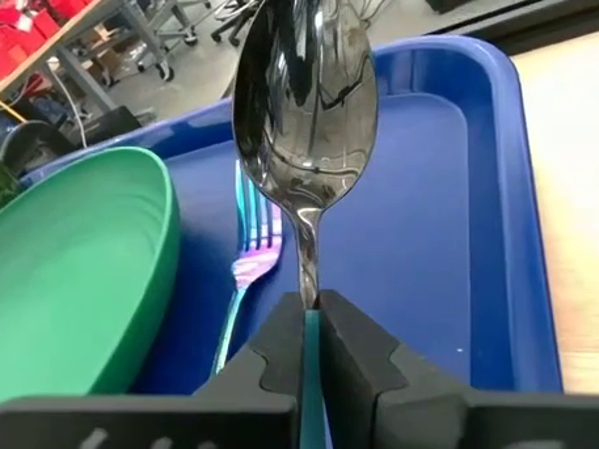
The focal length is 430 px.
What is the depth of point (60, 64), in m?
2.80
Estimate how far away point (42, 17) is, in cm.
222.0
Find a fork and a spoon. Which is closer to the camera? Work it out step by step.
Fork: pixel (261, 219), depth ≈ 20.5 cm
Spoon: pixel (304, 89), depth ≈ 11.2 cm
Depths: 11.2 < 20.5
Answer: spoon
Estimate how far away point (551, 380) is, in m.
0.09
